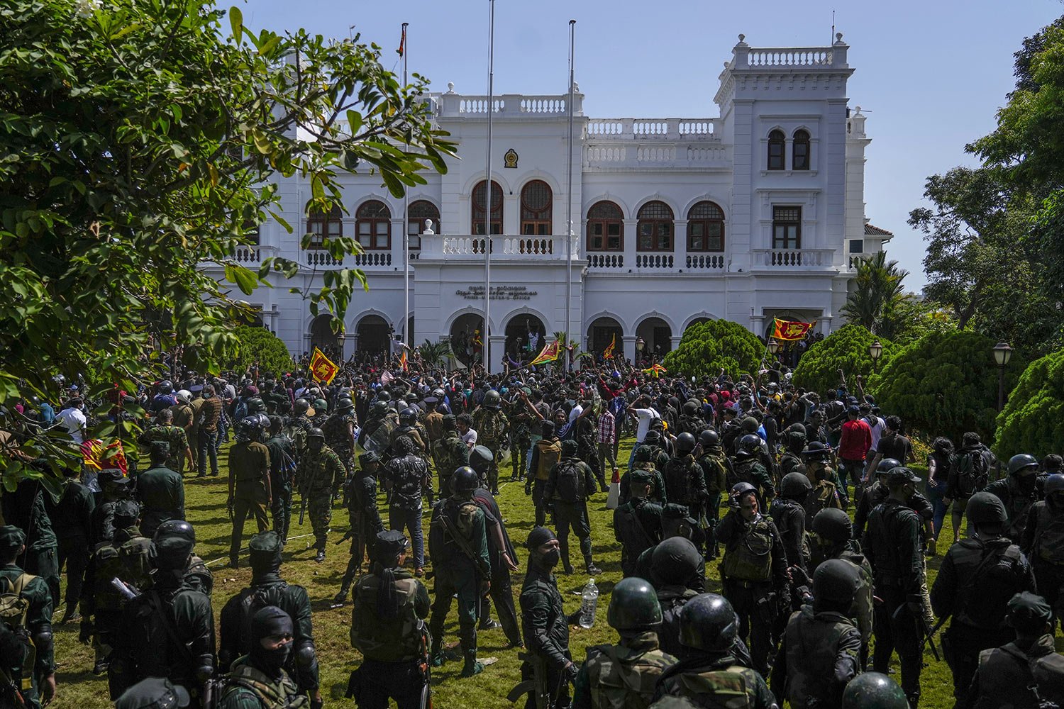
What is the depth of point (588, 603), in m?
6.602
